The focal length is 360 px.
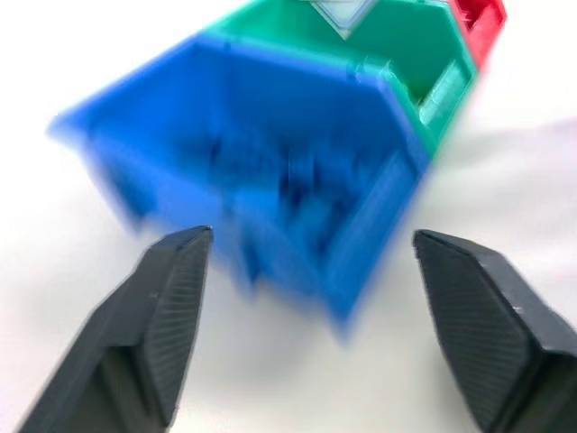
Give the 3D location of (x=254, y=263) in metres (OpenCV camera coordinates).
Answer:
(-0.017, 0.023, 0.181)

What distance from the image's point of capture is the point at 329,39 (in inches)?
12.31

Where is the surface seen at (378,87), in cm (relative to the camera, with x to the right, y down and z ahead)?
(4.8, -7.1, 19.1)

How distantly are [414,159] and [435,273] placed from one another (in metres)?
0.13

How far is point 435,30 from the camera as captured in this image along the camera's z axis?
26.7 centimetres

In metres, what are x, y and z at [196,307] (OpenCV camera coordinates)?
(-0.022, 0.022, 0.086)

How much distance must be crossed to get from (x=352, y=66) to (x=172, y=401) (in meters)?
0.19

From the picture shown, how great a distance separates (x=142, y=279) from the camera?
0.226ft

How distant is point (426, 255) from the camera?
0.10 metres

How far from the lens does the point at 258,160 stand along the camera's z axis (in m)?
0.24

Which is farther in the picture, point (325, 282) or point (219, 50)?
point (219, 50)

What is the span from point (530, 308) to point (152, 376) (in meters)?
0.07

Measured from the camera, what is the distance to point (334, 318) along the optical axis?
15.3cm

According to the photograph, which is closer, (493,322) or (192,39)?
(493,322)

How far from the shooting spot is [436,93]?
0.24 metres

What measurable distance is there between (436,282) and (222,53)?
20.2 centimetres

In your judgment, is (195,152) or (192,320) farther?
(195,152)

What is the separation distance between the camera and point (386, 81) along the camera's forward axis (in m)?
0.19

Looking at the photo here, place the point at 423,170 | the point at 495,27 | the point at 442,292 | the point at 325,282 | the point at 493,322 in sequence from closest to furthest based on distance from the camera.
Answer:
1. the point at 493,322
2. the point at 442,292
3. the point at 325,282
4. the point at 423,170
5. the point at 495,27

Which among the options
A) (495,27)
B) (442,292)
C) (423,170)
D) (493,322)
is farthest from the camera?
(495,27)

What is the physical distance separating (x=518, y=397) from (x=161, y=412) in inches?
2.59

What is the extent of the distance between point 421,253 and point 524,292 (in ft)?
0.12

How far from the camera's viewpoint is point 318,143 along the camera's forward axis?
233 mm
